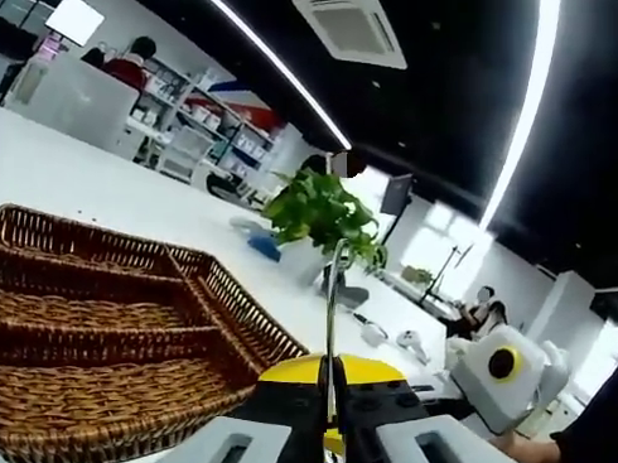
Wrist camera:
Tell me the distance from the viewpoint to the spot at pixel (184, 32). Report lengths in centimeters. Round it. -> 340 cm
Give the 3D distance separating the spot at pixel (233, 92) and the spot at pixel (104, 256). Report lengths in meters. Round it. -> 5.26 m
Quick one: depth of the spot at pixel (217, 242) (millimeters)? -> 657 mm
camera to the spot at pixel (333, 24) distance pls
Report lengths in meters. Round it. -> 1.86 m
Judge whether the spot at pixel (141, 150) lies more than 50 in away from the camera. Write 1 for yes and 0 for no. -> 1
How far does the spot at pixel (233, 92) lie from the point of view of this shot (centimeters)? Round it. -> 458 cm
